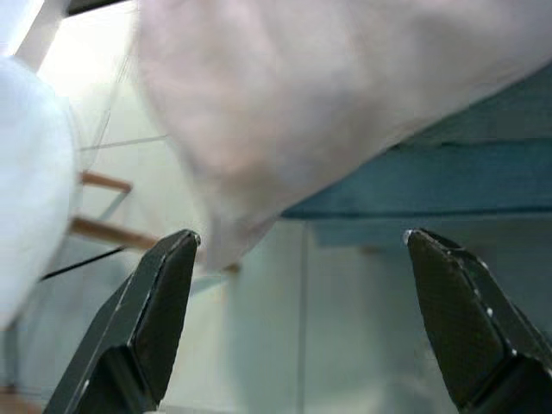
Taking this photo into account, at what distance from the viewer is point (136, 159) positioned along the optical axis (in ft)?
2.83

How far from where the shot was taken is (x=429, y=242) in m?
0.10

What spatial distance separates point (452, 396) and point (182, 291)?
0.07 metres

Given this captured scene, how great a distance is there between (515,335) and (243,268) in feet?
1.93

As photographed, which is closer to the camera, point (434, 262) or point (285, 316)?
point (434, 262)

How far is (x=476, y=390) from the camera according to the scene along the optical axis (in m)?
0.07

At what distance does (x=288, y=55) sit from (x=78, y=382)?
11.4cm

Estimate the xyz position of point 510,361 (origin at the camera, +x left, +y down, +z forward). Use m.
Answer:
(-0.043, 0.029, 0.065)

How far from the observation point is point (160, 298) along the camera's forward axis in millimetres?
78

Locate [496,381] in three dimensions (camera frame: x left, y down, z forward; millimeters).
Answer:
(-43, 35, 70)

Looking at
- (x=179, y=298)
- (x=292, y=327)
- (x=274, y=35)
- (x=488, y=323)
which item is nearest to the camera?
(x=488, y=323)

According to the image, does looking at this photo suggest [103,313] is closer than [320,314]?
Yes

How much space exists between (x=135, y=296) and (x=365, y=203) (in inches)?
8.56

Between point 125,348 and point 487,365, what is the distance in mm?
70

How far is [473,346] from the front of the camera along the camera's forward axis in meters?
0.07

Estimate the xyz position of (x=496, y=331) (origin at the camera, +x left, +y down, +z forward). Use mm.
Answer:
(-42, 24, 69)

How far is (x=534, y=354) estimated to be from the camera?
2.52 inches

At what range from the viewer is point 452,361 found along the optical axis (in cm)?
8.2

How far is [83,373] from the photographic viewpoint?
0.203 feet

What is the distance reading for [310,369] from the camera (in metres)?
0.54

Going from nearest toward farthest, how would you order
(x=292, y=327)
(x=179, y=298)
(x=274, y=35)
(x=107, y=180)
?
(x=179, y=298)
(x=274, y=35)
(x=292, y=327)
(x=107, y=180)

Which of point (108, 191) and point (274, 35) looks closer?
point (274, 35)

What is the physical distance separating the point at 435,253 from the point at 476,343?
0.03 metres
